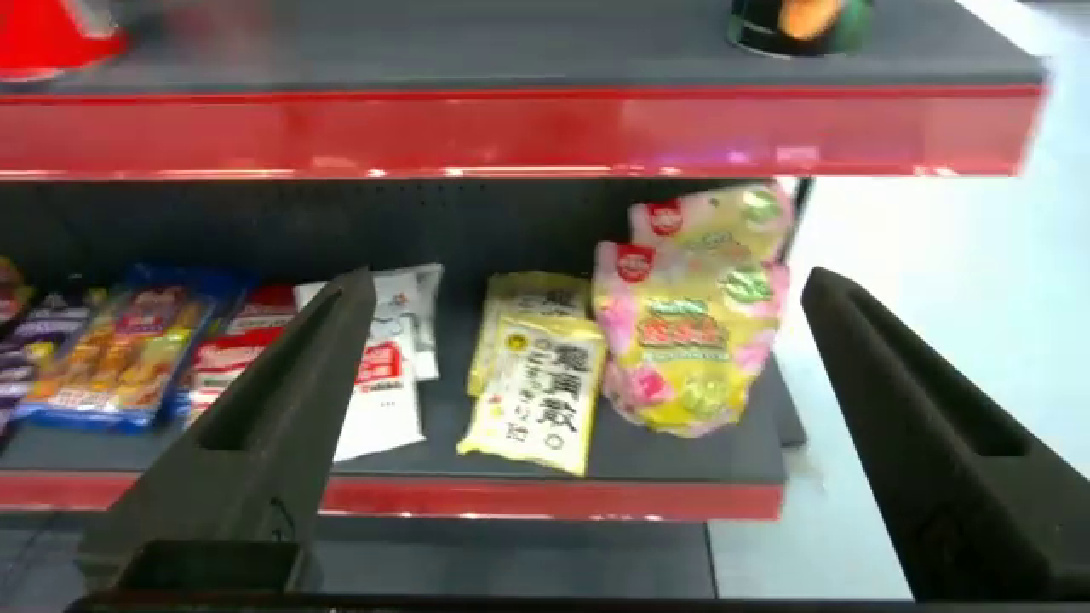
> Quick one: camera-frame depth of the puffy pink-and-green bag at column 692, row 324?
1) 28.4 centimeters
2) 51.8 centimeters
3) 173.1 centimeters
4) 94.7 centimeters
2
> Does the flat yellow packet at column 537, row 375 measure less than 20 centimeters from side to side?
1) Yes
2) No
1
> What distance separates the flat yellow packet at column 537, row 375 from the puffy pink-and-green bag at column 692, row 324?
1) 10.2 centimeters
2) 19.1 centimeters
2
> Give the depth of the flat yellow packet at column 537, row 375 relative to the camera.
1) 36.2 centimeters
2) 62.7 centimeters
2
